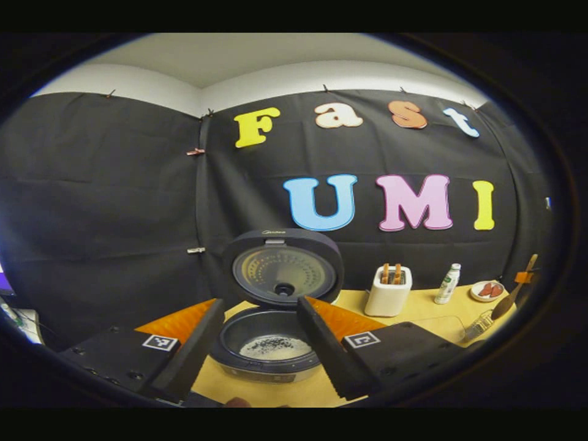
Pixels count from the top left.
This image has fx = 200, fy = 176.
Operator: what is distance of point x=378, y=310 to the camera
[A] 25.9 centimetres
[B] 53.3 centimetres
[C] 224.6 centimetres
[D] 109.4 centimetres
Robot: B
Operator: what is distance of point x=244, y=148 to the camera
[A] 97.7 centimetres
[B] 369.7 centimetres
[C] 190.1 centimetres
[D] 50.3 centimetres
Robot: A
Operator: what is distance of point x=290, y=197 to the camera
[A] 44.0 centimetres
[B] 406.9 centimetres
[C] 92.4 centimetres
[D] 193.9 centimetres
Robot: C
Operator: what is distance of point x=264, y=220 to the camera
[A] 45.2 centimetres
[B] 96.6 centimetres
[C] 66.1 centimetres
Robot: B
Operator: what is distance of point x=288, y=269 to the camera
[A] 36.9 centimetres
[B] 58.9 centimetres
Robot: A
